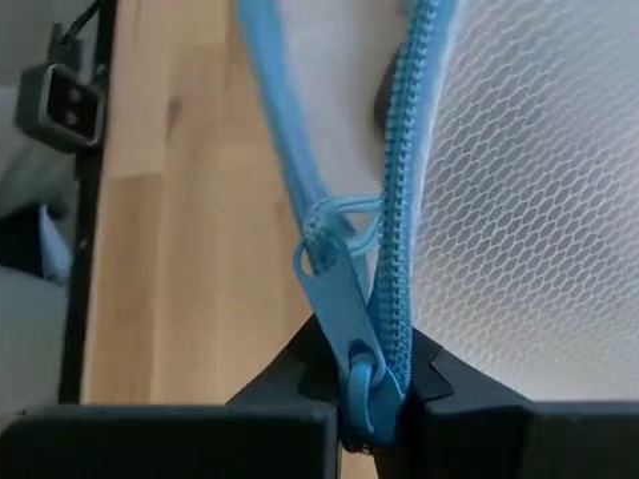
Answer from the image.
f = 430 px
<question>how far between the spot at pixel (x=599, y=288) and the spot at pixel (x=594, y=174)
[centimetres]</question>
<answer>4.8 centimetres.</answer>
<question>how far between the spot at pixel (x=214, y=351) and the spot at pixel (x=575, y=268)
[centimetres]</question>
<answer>19.0 centimetres.</answer>
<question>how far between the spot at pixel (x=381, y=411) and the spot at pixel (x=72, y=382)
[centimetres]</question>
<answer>27.7 centimetres.</answer>
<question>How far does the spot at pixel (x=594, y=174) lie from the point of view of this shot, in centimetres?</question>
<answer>17.6 centimetres.</answer>
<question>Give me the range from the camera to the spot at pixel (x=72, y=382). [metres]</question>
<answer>0.275 metres.</answer>
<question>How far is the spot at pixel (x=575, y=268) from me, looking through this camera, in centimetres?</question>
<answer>18.1 centimetres.</answer>
